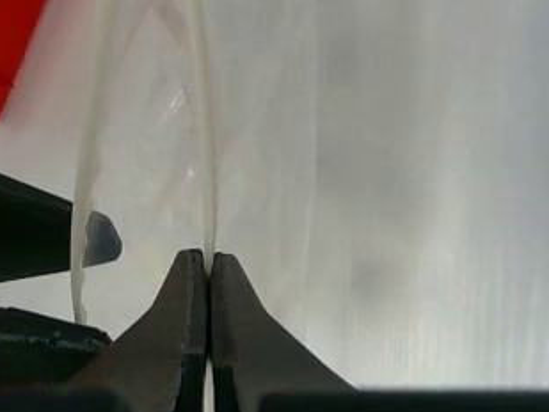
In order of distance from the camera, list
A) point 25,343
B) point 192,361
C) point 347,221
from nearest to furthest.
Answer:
point 192,361 → point 25,343 → point 347,221

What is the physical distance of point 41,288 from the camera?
474mm

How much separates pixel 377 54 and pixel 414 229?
85 mm

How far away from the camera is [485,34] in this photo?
305mm

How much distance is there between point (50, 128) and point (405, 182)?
0.817 feet

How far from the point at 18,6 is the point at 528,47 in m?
0.30

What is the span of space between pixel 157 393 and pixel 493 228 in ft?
0.86

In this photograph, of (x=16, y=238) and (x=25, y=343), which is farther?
(x=16, y=238)

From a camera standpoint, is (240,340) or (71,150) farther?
(71,150)

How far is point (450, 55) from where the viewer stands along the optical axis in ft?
1.03

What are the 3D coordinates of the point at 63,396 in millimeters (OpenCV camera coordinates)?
(-11, 9, 34)

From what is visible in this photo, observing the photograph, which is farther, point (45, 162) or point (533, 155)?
point (45, 162)

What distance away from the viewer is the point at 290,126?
1.097 feet

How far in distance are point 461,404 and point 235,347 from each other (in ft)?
0.20

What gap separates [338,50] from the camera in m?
0.34

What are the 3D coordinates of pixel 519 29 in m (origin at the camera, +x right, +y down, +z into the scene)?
(0.103, -0.075, 0.299)

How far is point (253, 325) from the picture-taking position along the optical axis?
10.2 cm

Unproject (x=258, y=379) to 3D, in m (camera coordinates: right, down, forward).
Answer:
(-0.002, 0.020, 0.083)

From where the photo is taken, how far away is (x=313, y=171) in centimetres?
35.2

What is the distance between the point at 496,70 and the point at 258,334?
24.1 cm

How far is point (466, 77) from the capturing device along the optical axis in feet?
1.02

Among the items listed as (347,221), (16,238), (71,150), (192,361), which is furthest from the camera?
(71,150)

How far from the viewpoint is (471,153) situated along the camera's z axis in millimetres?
315
